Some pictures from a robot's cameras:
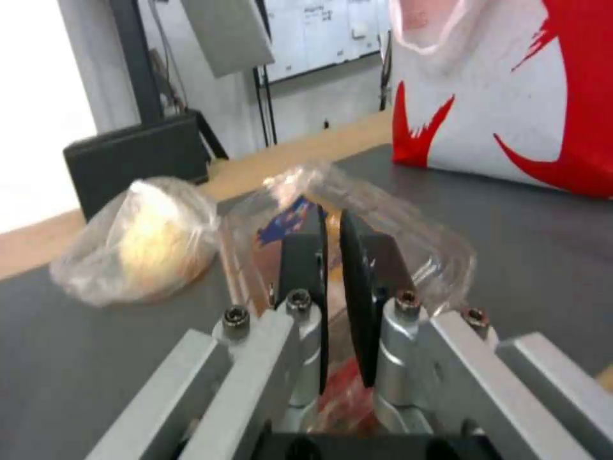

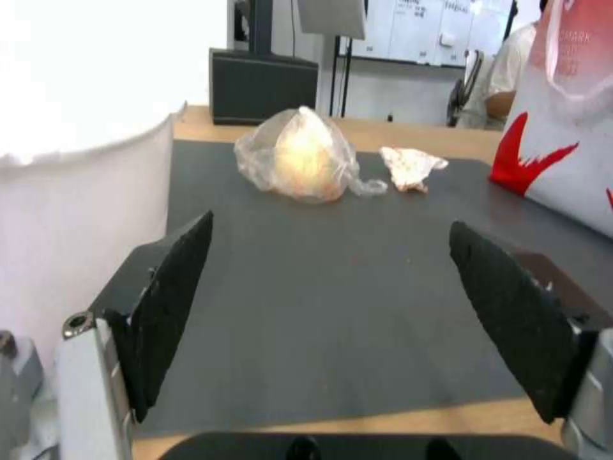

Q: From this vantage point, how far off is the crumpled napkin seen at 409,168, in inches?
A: 15.8 inches.
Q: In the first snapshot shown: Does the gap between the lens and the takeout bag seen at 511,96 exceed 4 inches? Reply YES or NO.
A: YES.
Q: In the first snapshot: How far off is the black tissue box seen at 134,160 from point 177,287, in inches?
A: 11.8 inches.
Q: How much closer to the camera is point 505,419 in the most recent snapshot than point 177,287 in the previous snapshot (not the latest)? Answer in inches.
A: 4.0 inches.
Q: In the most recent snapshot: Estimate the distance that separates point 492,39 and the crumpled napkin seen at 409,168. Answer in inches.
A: 131.3 inches.
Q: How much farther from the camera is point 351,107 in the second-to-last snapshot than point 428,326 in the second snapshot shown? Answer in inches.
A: 120.1 inches.
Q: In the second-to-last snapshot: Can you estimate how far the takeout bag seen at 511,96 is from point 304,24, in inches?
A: 110.1 inches.
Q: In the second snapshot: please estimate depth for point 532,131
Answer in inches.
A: 15.6 inches.
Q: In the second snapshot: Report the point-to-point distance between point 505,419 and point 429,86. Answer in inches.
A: 133.2 inches.
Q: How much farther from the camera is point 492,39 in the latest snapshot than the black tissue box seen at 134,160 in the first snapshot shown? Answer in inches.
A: 97.5 inches.
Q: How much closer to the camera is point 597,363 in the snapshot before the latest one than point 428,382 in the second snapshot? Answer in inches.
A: 1.4 inches.
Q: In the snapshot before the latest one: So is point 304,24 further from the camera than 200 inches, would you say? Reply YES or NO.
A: NO.
